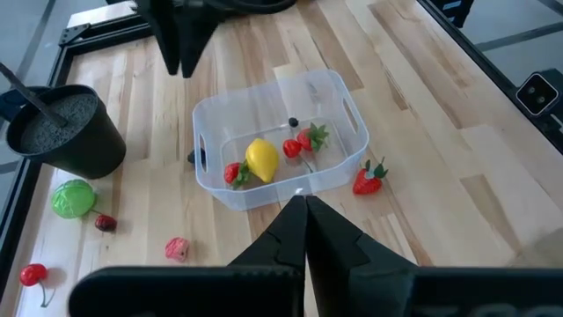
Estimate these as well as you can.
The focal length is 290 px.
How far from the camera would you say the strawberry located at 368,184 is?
34.5 cm

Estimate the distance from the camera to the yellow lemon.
36.0 cm

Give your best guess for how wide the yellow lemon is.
4.4 cm

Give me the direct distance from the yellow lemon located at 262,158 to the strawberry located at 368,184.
13.4 cm

